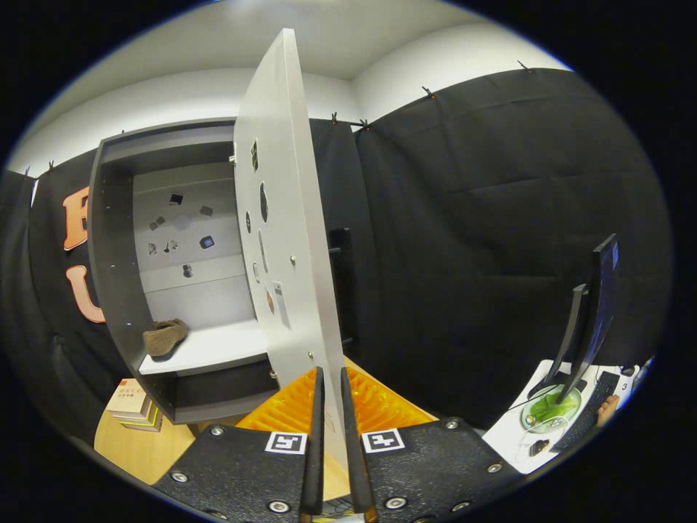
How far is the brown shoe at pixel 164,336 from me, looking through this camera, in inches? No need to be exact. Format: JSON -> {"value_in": 15}
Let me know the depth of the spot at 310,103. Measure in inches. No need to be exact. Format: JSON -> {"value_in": 49}
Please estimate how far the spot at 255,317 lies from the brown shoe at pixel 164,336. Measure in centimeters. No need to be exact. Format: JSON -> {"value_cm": 35}
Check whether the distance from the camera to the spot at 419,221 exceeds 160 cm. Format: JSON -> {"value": false}
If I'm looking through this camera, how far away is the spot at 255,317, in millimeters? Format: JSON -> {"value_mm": 722}
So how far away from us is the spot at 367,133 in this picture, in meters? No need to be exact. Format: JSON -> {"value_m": 1.22}
